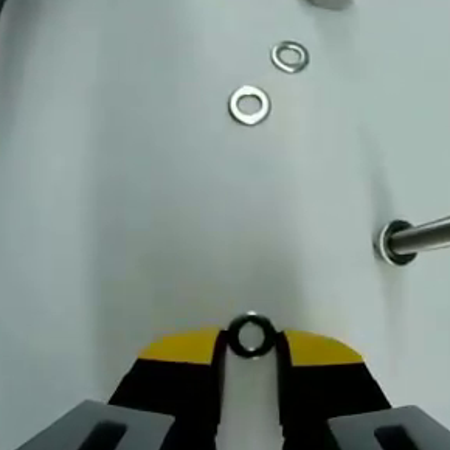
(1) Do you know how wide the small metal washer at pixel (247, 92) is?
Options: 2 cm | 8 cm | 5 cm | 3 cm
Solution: 2 cm
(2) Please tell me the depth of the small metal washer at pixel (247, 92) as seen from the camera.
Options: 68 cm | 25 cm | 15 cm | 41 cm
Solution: 15 cm
